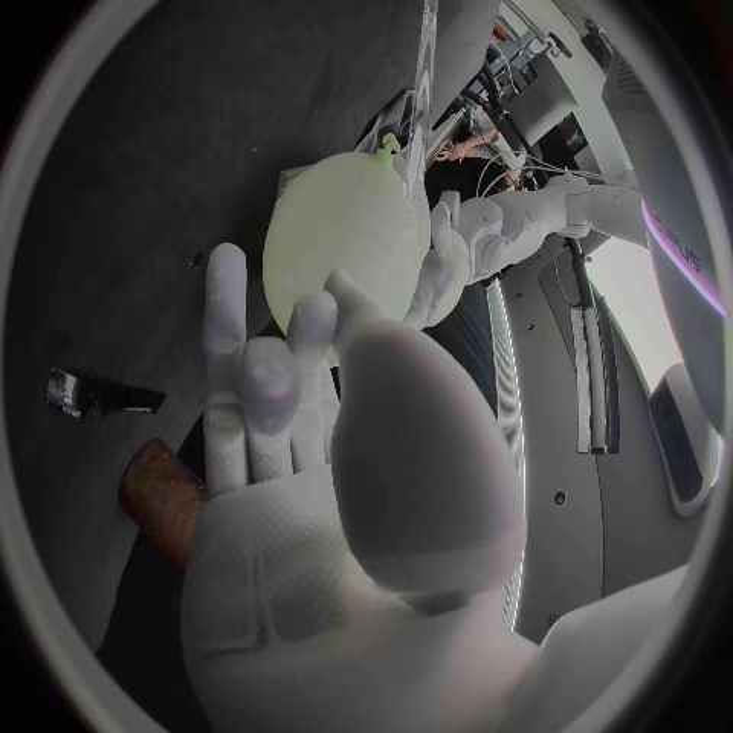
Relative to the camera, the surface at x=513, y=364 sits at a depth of 1.59 meters.
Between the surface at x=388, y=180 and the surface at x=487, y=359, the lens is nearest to the surface at x=388, y=180.
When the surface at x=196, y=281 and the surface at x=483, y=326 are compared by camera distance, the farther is the surface at x=483, y=326.
